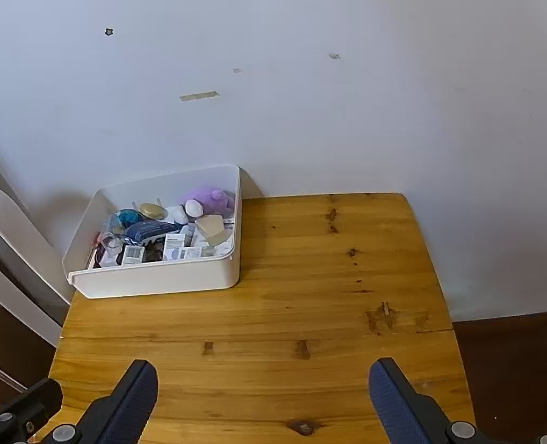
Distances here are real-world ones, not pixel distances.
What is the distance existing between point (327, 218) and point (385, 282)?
17.3 centimetres

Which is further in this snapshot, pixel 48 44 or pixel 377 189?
pixel 377 189

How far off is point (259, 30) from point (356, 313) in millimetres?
453

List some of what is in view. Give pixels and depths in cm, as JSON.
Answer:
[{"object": "white plastic bin", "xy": [158, 280], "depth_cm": 48.3}, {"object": "dark blue pouch", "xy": [148, 232], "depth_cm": 53.0}, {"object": "wooden table", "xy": [260, 379], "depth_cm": 39.8}, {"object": "purple plush toy", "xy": [207, 199], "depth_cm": 57.2}]

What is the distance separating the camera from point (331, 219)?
0.610 meters

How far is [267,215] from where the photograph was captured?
2.078 feet

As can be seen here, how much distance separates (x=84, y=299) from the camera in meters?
0.523

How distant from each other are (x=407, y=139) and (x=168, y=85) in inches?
16.83

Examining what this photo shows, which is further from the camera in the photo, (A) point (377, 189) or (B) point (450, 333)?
(A) point (377, 189)

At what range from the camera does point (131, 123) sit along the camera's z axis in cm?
54.8

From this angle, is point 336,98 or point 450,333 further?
point 336,98

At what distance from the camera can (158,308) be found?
0.497m

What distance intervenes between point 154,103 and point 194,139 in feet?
0.330

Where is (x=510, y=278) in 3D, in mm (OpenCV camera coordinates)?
(727, 143, 807)

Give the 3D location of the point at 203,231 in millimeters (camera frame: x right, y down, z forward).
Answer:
(-116, 14, 540)

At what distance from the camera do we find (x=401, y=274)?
50.2 centimetres

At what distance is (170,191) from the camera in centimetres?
64.2

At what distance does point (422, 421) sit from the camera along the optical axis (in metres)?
0.069
